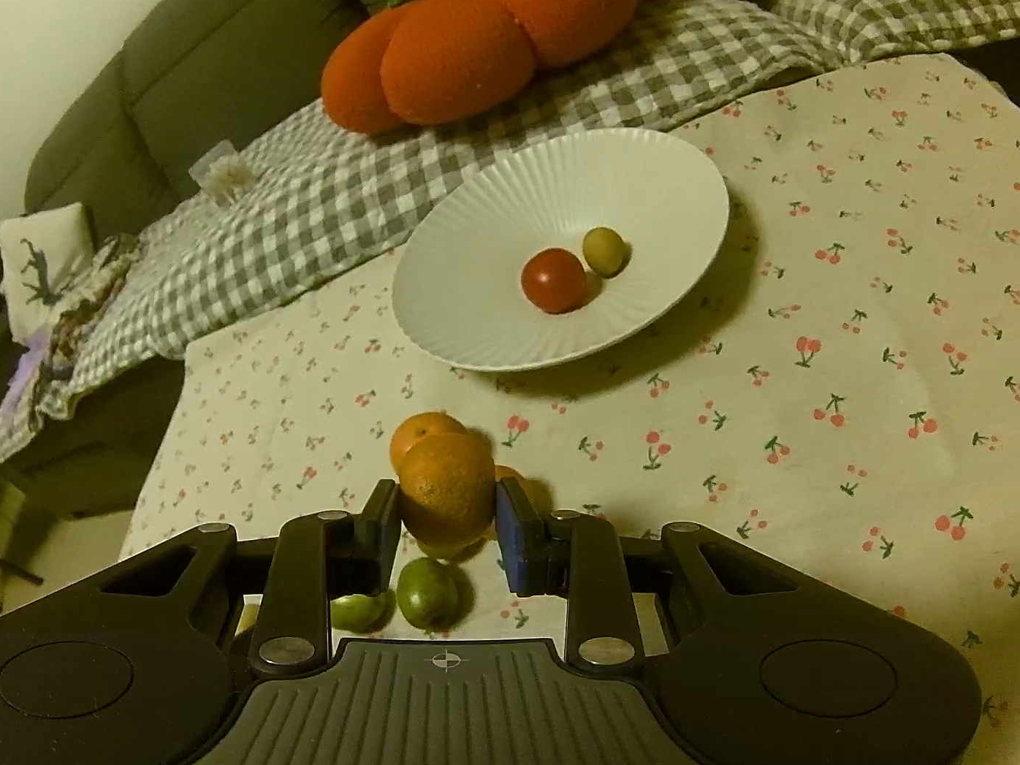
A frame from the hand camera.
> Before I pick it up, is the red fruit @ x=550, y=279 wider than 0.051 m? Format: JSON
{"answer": false}
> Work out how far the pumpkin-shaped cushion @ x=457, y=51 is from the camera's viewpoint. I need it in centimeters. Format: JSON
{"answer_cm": 36.2}
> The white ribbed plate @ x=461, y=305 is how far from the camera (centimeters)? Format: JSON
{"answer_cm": 32.5}
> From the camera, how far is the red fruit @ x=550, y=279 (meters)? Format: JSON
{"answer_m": 0.288}
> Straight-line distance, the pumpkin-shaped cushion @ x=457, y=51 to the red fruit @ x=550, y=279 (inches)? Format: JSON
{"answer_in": 8.2}
